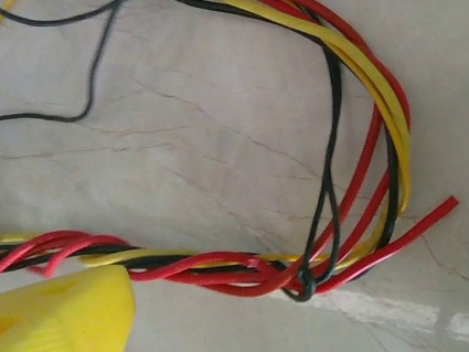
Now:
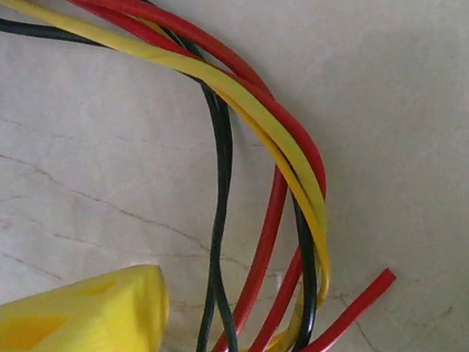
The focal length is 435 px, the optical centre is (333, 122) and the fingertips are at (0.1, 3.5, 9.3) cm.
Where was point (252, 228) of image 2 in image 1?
[350, 161]
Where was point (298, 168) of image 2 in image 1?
[391, 106]
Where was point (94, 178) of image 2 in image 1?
[237, 116]
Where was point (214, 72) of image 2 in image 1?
[334, 36]
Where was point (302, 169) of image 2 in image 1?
[395, 107]
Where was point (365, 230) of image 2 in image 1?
[437, 165]
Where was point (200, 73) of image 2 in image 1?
[323, 37]
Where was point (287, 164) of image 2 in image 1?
[383, 103]
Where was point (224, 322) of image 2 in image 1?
[333, 213]
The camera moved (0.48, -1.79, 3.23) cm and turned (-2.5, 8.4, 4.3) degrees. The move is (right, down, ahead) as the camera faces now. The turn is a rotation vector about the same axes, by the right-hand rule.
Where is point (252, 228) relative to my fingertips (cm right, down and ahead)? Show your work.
Match in image 1: (350, 161)
Lens distortion: small
Without the rotation = (350, 161) rotated by (2.5, -8.4, -4.3) degrees = (288, 143)
Shift in y = 143 - 228 = -85 px
Pixels from centre = 143 - 122 = 21 px
Depth = (focal length * move down - pixels from centre * move ahead) / shift = (435 * (-1.79) - 21 * 3.23) / (-85) = (-778.65 - 67.83) / (-85) = -846.48 / (-85) = 10.0 cm
Right of the camera = (x - centre x) * depth / focal length = (252 - 333) * 10.0 / 435 = -1.9 cm
Down from the camera = (y - centre y) * depth / focal length = (228 - 122) * 10.0 / 435 = 2.4 cm
Offset = (right, down, depth) - fingertips = (-1.9, 2.4, 10.0) - (0.1, 3.5, 9.3) = (-2.0, -1.1, 0.7) cm
Would closing now pinch that exact spot? maybe
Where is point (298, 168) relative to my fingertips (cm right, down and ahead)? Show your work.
Match in image 1: (391, 106)
Lens distortion: small
Without the rotation = (391, 106) rotated by (2.5, -8.4, -4.3) degrees = (325, 85)
Shift in y = 85 - 168 = -83 px
Pixels from centre = 85 - 122 = -37 px
Depth = (focal length * move down - pixels from centre * move ahead) / shift = (435 * (-1.79) - (-37) * 3.23) / (-83) = (-778.65 - (-119.51)) / (-83) = -659.14 / (-83) = 7.9 cm
Right of the camera = (x - centre x) * depth / focal length = (298 - 333) * 7.9 / 435 = -0.6 cm
Down from the camera = (y - centre y) * depth / focal length = (168 - 122) * 7.9 / 435 = 0.8 cm
Offset = (right, down, depth) - fingertips = (-0.6, 0.8, 7.9) - (0.1, 3.5, 9.3) = (-0.7, -2.7, -1.4) cm
Would closing now pinch that exact spot? no
